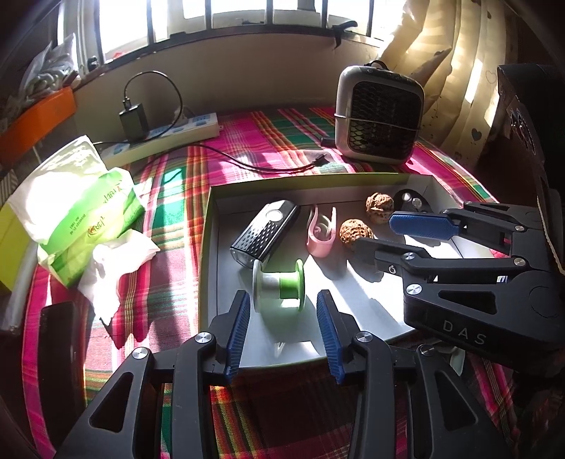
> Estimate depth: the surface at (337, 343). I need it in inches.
Close to 3.0 inches.
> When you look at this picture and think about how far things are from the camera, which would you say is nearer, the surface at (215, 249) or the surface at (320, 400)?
It looks like the surface at (320, 400) is nearer.
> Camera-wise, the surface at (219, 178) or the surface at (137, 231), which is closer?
I'd say the surface at (137, 231).
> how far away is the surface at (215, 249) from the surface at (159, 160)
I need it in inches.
9.2 inches or so.
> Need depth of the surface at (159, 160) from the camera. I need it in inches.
Its depth is about 11.4 inches.
